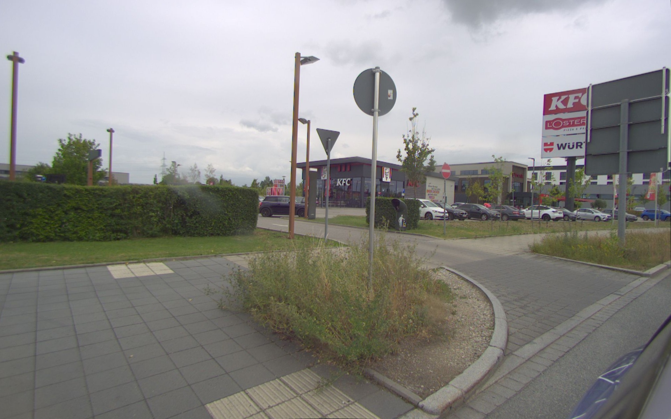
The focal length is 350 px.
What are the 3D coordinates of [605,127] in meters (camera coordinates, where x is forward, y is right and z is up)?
(13.57, 10.73, 2.95)

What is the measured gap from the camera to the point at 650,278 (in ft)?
24.0

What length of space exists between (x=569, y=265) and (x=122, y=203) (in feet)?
38.3

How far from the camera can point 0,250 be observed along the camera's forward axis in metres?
6.69

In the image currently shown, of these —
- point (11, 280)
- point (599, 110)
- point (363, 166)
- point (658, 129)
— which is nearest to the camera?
point (11, 280)

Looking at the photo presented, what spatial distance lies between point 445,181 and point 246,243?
54.3 meters

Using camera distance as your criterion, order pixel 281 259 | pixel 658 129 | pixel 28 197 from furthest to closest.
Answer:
pixel 658 129, pixel 28 197, pixel 281 259

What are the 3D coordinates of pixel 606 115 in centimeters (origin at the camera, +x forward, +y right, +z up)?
(1353, 1073, 339)

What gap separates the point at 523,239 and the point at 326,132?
353 inches

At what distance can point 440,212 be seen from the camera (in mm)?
26551

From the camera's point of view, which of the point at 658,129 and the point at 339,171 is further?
the point at 339,171

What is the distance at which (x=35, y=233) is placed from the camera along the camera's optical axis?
8.16 metres

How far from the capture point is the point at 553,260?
9037mm

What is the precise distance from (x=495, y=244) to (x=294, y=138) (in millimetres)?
7462

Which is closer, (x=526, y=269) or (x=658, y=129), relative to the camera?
(x=526, y=269)

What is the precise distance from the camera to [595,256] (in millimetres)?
9320

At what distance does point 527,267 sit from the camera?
7.93 metres

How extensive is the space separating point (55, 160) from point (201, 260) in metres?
22.8

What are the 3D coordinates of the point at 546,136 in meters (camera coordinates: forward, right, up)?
(58.13, 36.17, 11.15)

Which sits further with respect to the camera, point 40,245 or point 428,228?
point 428,228

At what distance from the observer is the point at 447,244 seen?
11345 millimetres

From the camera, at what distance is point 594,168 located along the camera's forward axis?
13812 mm

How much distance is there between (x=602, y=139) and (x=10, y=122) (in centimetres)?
2169
